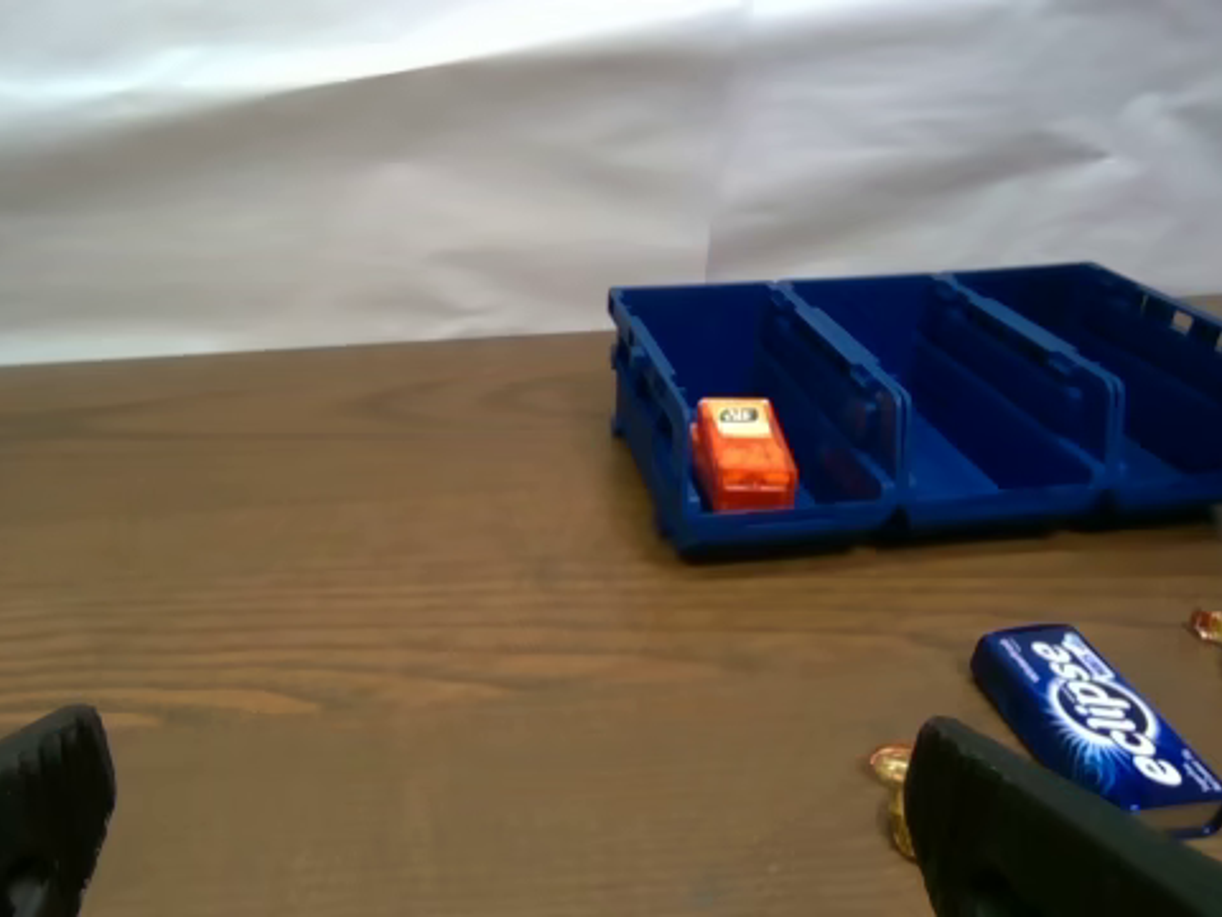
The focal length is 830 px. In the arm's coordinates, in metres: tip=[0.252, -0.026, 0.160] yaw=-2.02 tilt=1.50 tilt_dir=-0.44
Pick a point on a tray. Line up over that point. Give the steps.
Tray: at (1019, 485)
Going straight down, the gripper lands: below the image
Error right in the image ≈ 0.245 m
Error up in the image ≈ 0.303 m
Image right, in the arm's axes = (cos(yaw), sin(yaw)) = (cos(-2.02), sin(-2.02)) = (-0.434, -0.901)
Image up, in the arm's axes = (-sin(yaw), cos(yaw)) = (0.901, -0.434)
Move = error right · image right + error up · image up = 0.245 · (-0.434, -0.901) + 0.303 · (0.901, -0.434) = (0.167, -0.352) m
Goal = tip + move = (0.252, -0.026) + (0.167, -0.352) = (0.419, -0.378) m
Distance to move = √(0.167² + (-0.352)²) = 0.390 m
Lined up before the move (within 0.02 m)? 0.390 ≥ 0.02, so no
